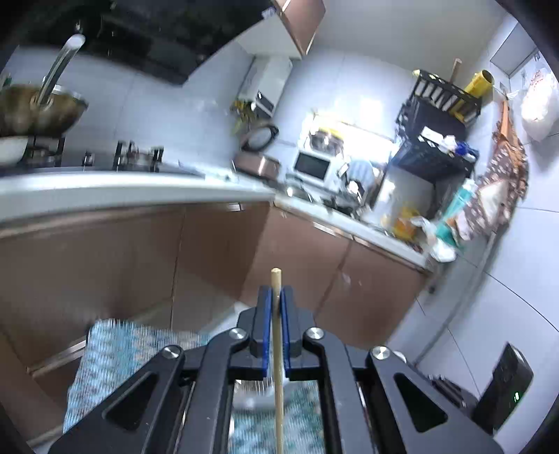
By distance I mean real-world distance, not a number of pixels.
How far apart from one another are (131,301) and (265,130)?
1.359 m

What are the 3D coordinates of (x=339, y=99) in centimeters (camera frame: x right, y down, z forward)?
(49.1, -105.5, 137.7)

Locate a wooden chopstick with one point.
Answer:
(278,367)

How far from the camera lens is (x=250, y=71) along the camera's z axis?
1137 mm

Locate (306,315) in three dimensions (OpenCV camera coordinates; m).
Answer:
(0.014, 0.037, 0.094)

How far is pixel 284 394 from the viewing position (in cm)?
32.7

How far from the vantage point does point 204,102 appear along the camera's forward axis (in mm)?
1026

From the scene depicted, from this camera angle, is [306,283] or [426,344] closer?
[426,344]

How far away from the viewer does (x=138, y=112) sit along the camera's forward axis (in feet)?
2.296

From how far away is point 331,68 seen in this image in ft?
4.356

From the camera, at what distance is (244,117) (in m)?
1.345

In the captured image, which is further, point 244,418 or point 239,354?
point 244,418

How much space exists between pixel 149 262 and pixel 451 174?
4.560 ft

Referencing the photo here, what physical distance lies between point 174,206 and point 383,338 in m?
1.169

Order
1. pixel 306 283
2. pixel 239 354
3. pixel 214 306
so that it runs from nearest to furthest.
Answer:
1. pixel 239 354
2. pixel 214 306
3. pixel 306 283

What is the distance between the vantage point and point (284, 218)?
3.549 feet

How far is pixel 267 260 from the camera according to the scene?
3.781 feet

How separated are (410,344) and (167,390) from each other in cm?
105.2
